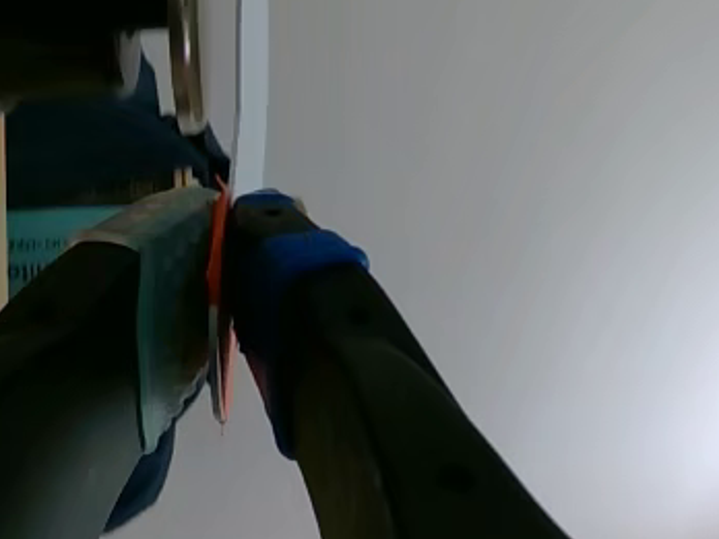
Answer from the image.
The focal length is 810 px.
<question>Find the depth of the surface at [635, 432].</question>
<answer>1.684 m</answer>
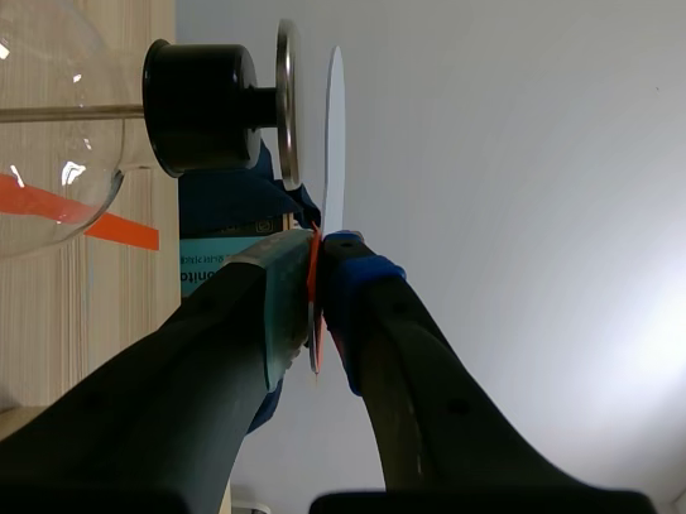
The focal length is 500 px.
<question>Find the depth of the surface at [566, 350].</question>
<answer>1.515 m</answer>
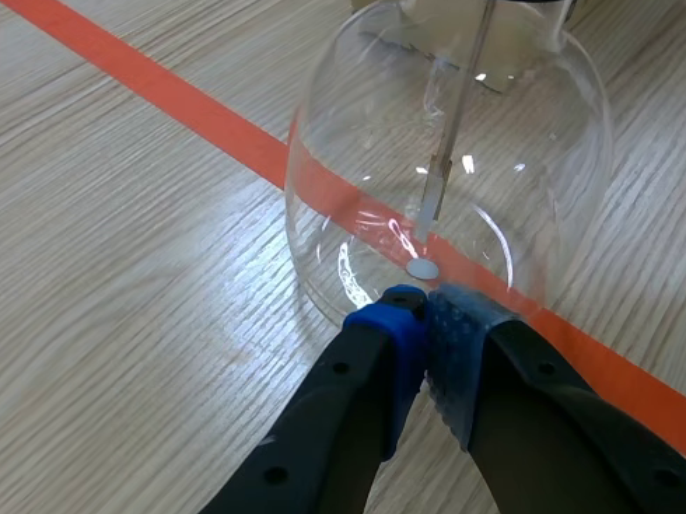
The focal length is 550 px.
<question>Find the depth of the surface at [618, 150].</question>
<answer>0.246 m</answer>
